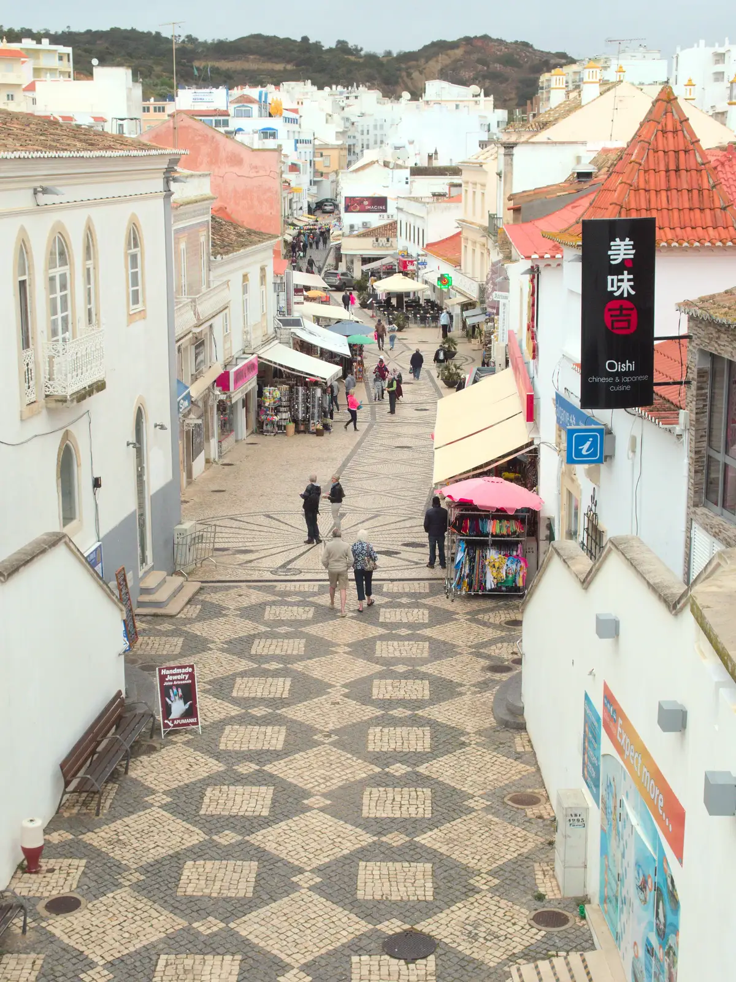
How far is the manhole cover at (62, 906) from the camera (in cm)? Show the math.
Edge pixels: (43, 907), (82, 902)
Actual span ≈ 33.1 cm
Span in pixels = √((82 - 43)² + (907 - 902)²) = 39 px
Focal length ≈ 1250 px
Distance = focal length × actual span / span in pixels = 1250 × 33.1 / 39 = 1060.9 cm
